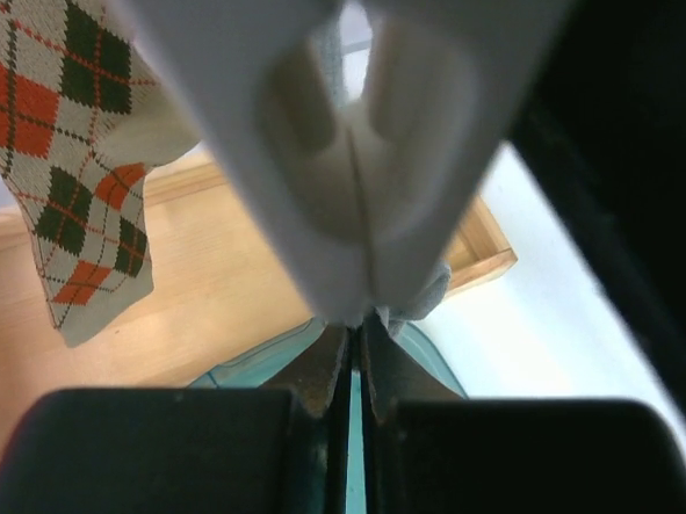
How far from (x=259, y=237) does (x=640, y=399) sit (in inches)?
17.48

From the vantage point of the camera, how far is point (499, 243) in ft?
1.544

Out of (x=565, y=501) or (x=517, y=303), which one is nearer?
(x=565, y=501)

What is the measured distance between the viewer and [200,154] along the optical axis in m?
0.485

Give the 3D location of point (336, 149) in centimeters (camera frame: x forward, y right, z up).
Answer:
(7.9, -0.1, 1.9)

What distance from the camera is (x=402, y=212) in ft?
0.258

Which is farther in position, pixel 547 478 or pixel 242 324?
pixel 242 324

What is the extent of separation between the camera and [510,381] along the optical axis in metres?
0.467

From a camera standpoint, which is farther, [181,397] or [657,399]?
[657,399]

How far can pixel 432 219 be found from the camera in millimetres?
76

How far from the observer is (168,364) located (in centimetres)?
43.9

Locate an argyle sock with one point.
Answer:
[79,146]

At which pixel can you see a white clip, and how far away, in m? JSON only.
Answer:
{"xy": [365, 171], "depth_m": 0.081}

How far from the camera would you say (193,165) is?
1.576 feet

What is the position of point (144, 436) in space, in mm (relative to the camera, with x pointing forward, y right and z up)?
(33, -14, -13)

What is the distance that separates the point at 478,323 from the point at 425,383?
1.403 feet

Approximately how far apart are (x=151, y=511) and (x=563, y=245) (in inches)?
22.86

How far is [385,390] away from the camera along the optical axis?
8.1 centimetres

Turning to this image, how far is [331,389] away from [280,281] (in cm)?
40.8
